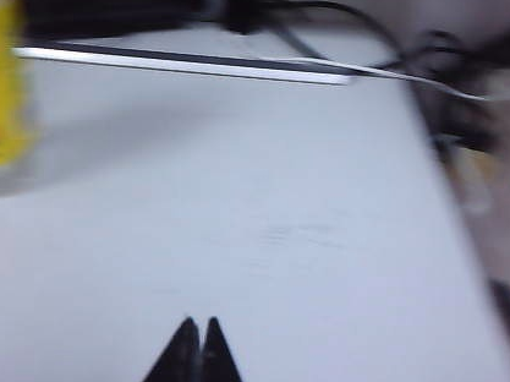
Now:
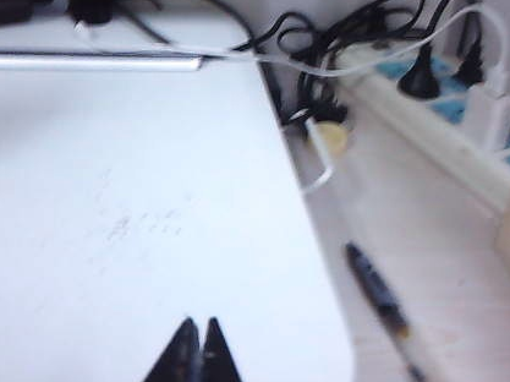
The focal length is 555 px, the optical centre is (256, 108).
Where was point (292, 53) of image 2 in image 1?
[441, 74]
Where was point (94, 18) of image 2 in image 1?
[245, 27]
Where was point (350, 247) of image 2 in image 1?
[497, 286]
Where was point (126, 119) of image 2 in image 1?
[278, 127]
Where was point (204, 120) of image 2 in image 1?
[353, 136]
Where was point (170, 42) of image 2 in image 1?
[317, 55]
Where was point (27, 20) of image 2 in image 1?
[184, 25]
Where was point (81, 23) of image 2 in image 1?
[234, 31]
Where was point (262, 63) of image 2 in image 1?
[408, 82]
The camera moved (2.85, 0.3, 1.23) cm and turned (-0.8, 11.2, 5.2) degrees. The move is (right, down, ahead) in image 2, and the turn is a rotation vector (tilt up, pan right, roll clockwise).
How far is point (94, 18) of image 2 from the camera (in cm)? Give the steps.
Match in image 1: (245, 27)
Lens distortion: small
Corrected for the turn = (245, 27) rotated by (0.8, -11.2, -5.2) degrees = (127, 23)
Parallax in x = 127 − 94 = 33 px
Pixels from centre = 127 − 256 = -129 px
Depth = (focal length × move right − pixels from centre × move ahead) ÷ parallax = (555 × 2.85 − (-129) × 1.23) ÷ 33 = (1581.75 − (-158.67)) ÷ 33 = 1740.42 ÷ 33 = 52.7 cm
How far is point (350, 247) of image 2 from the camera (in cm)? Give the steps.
Match in image 1: (497, 286)
Lens distortion: small
Corrected for the turn = (497, 286) rotated by (0.8, -11.2, -5.2) degrees = (390, 250)
Parallax in x = 390 − 350 = 40 px
Pixels from centre = 390 − 256 = 134 px
Depth = (focal length × move right − pixels from centre × move ahead) ÷ parallax = (555 × 2.85 − 134 × 1.23) ÷ 40 = (1581.75 − 164.82) ÷ 40 = 1416.93 ÷ 40 = 35.4 cm
